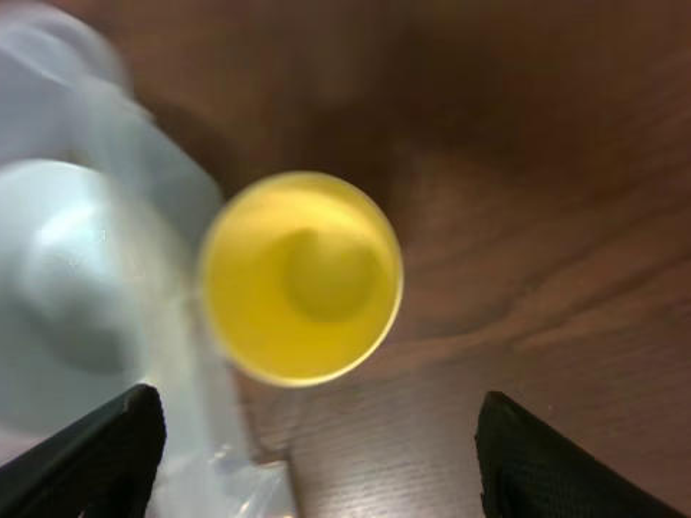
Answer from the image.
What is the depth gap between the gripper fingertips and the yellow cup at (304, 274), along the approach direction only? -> 0.148m
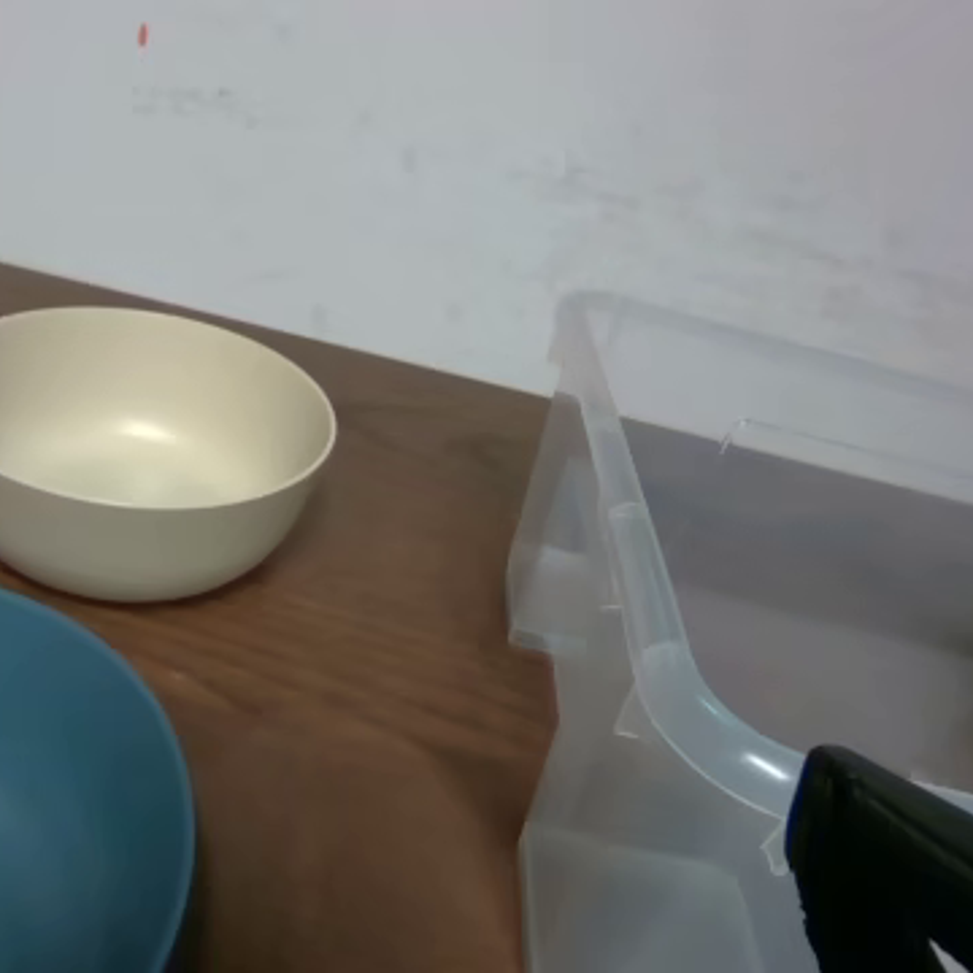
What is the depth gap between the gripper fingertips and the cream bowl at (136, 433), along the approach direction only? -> 0.342m
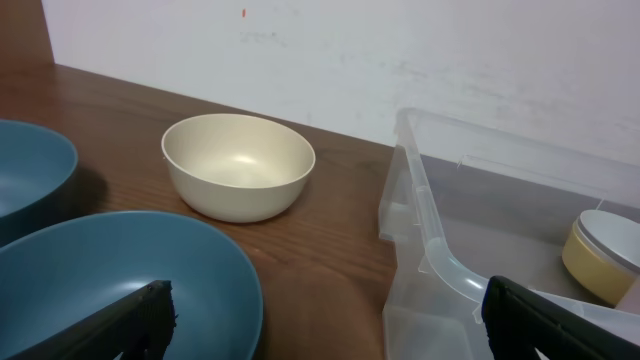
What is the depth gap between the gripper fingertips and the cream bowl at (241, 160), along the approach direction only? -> 0.342m
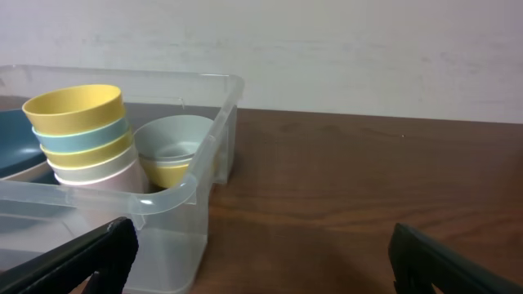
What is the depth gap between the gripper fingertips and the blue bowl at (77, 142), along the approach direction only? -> 0.127m
